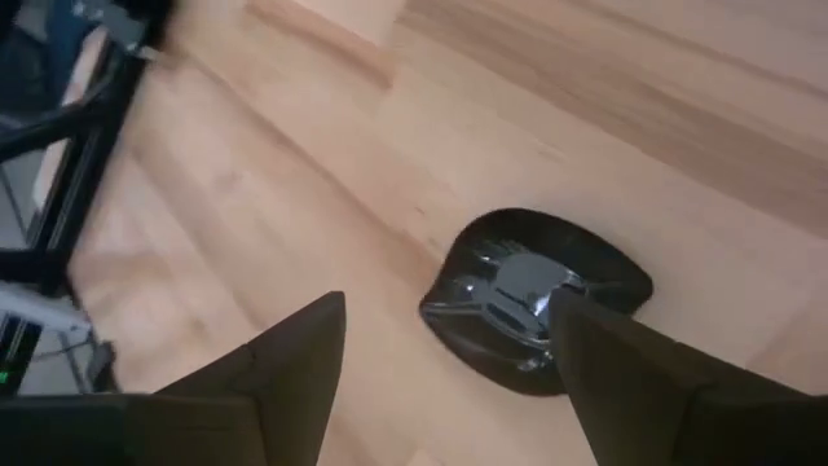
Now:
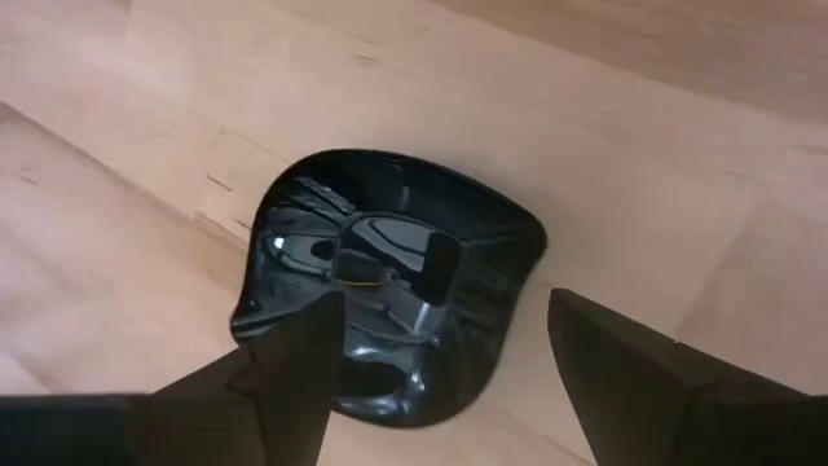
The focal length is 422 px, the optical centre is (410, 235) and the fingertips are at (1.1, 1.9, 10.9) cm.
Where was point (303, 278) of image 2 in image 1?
[474, 289]
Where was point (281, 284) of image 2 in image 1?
[460, 289]
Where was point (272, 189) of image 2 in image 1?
[468, 229]
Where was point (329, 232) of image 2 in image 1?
[497, 262]
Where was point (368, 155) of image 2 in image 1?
[535, 216]
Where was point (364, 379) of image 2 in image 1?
[499, 358]
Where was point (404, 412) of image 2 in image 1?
[521, 383]
